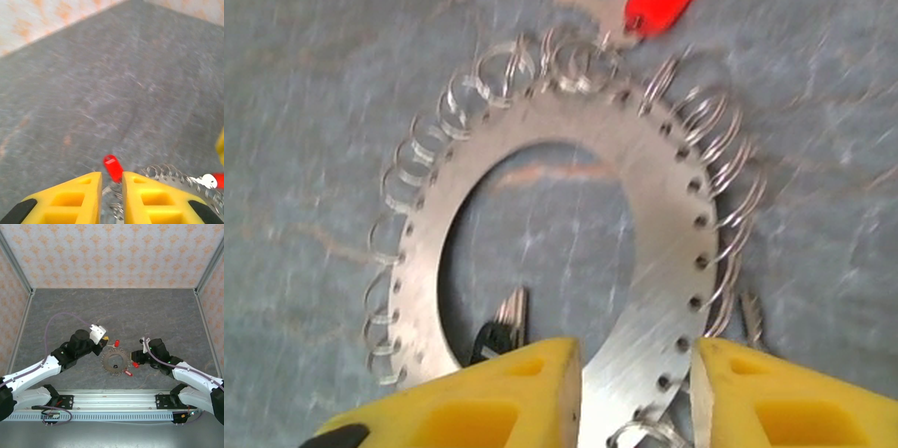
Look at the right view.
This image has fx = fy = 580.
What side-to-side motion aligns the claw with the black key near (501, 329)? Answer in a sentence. The left/right displacement of the black key near (501, 329) relative to the tool tip is 4.6 centimetres left.
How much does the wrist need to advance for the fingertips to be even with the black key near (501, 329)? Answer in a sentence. Projected onto the approach axis, the distance from the fingertips to the black key near (501, 329) comes to 8.1 centimetres.
